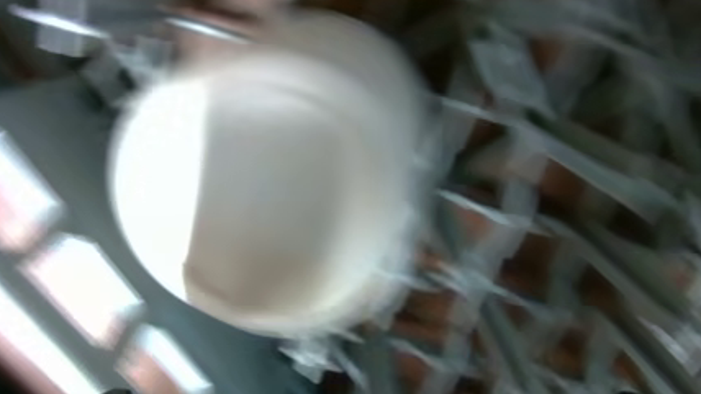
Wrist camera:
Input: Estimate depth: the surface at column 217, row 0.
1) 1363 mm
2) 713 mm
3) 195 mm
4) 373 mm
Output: 3) 195 mm
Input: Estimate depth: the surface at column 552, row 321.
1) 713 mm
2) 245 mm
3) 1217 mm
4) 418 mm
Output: 2) 245 mm
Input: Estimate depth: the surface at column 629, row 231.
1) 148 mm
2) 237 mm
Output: 2) 237 mm
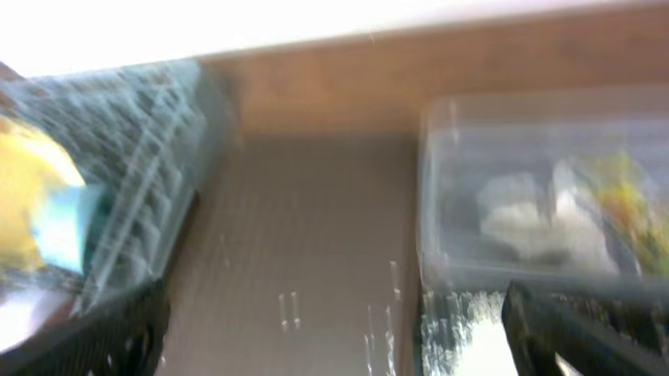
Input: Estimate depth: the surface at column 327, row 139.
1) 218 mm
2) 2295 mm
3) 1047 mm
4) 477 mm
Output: 4) 477 mm
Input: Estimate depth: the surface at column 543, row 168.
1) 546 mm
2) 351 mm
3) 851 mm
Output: 2) 351 mm
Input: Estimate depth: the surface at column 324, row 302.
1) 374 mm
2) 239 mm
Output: 1) 374 mm
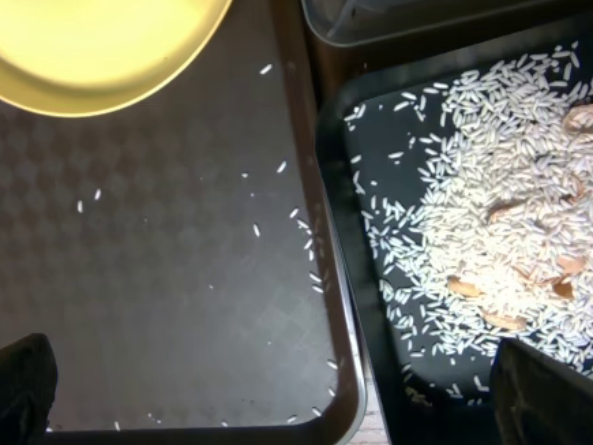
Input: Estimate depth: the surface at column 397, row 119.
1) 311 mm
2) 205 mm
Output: 2) 205 mm
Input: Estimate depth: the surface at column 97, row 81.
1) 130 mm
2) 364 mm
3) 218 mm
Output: 3) 218 mm
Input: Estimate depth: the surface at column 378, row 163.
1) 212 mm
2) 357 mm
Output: 1) 212 mm
